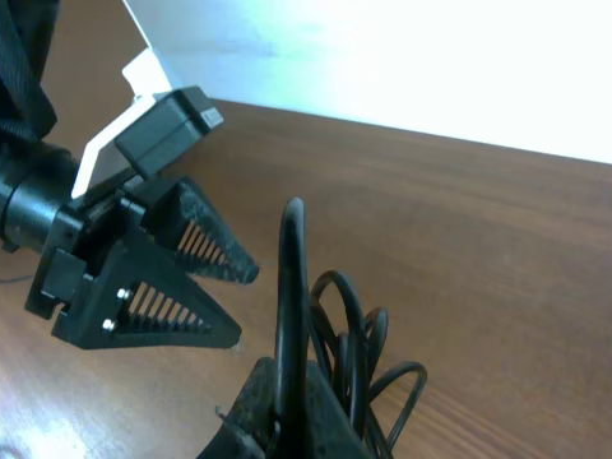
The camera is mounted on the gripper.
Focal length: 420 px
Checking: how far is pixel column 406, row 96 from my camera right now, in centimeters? 66.8 cm.
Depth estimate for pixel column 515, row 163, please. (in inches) 23.4 in.
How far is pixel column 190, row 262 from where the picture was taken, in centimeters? 27.6 cm.
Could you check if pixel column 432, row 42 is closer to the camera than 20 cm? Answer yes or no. No.
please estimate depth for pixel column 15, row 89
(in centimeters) 18.7 cm.
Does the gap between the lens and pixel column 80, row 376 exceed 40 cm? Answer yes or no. Yes.
